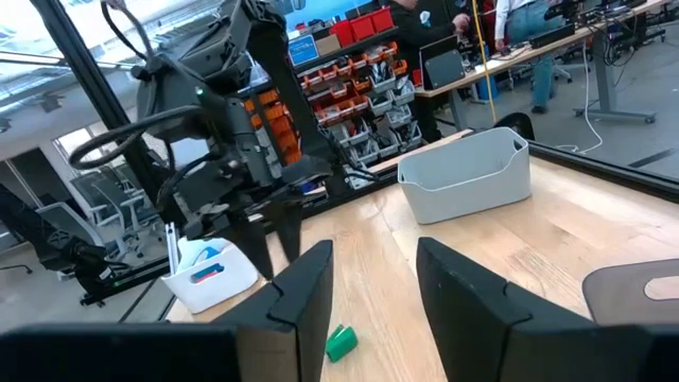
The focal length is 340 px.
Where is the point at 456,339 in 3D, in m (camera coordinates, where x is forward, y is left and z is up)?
(0.078, -0.026, -0.033)

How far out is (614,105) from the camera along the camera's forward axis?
8.836ft

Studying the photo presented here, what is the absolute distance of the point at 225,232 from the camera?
373 millimetres

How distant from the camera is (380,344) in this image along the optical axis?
360 mm

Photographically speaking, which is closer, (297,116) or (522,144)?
(522,144)

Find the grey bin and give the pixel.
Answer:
[467, 175]

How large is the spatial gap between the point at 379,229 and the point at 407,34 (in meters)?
1.955

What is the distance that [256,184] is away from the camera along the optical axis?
35.5 cm

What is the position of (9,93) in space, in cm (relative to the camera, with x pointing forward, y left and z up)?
(378.9, 369.1, 110.5)

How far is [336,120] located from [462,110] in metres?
0.945

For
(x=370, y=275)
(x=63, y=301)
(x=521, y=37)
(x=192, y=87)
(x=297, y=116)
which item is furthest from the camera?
(x=63, y=301)

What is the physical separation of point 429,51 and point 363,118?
1.927 feet

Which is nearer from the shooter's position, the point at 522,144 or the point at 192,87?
the point at 192,87

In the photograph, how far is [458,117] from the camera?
2544 millimetres

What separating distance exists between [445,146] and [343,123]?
1803 millimetres

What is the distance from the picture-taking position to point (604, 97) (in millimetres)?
2658

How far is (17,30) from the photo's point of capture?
10.833 feet

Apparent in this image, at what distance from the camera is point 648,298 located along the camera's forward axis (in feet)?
0.763
